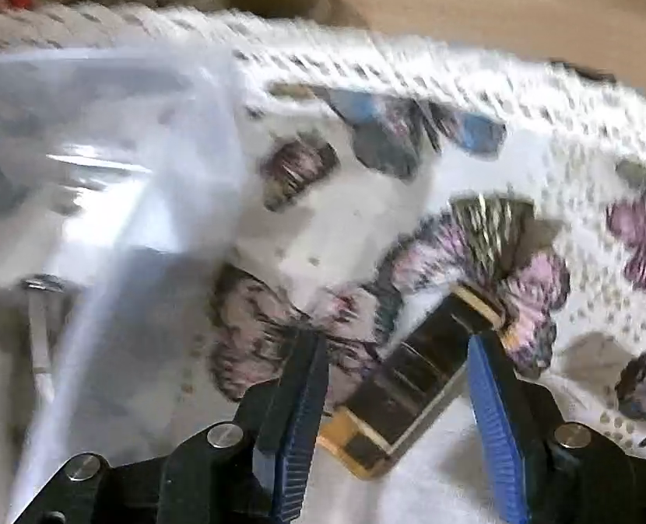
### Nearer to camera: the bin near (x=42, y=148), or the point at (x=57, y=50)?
Pretty sure it's the point at (x=57, y=50).

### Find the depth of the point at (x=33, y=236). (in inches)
The camera is 8.2 inches from the point at (x=33, y=236).

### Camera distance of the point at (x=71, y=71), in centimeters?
The point at (x=71, y=71) sits about 16.3 centimeters away.

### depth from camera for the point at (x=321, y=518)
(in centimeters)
It's about 14.1 centimeters away.

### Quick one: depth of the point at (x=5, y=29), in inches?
Estimated at 9.5 inches.

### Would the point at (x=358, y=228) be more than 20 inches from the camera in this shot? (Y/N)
N

